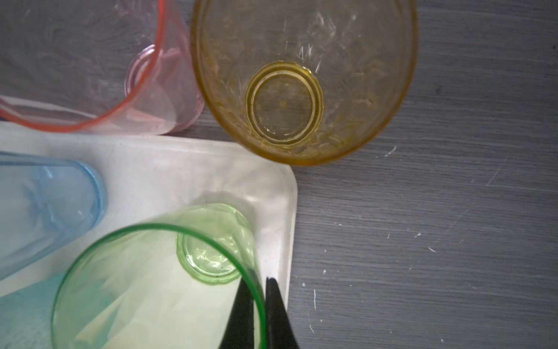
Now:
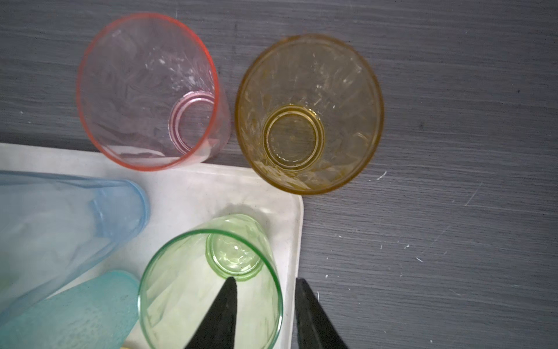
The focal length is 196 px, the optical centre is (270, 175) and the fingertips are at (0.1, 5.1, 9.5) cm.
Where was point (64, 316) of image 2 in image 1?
out of view
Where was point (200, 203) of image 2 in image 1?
[169, 189]
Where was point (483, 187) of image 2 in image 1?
[507, 163]
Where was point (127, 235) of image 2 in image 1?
[75, 227]
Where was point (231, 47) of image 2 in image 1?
out of view
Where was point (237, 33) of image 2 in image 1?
out of view
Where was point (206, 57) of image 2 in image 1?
out of view
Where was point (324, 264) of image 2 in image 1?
[321, 257]
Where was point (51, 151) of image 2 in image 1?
out of view
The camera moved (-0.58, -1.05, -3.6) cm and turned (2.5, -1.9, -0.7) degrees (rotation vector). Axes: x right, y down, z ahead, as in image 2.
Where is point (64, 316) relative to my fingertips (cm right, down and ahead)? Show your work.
Same point in image 1: out of view, so can't triangulate
Estimated depth ~ 14.2 cm
Right of the camera ~ -15.1 cm
Down from the camera ~ 9.6 cm
From the fingertips = (right, down, depth) - fingertips = (-15.1, 9.6, 14.2) - (0.1, 5.1, 9.5) = (-15.2, 4.5, 4.7) cm
If I closed now, would that point be between the fingertips? no
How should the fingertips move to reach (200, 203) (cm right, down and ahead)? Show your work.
Same point in image 1: (169, 189)
Lens distortion: small
Corrected for the turn = (169, 189) rotated by (-2.5, 1.9, 0.7) degrees = (177, 196)
Disparity in x = 177 - 200 = -23 px
Pixels from centre = 177 - 270 = -93 px
Depth = (focal length * move right - pixels from centre * move ahead) / disparity = (196 * (-0.58) - (-93) * (-3.6)) / (-23) = (-113.68 - 334.8) / (-23) = -448.48 / (-23) = 19.5 cm
Right of the camera ~ -7.0 cm
Down from the camera ~ 2.6 cm
From the fingertips = (right, down, depth) - fingertips = (-7.0, 2.6, 19.5) - (0.1, 5.1, 9.5) = (-7.1, -2.5, 10.0) cm
If I closed now, would that point be between the fingertips? no
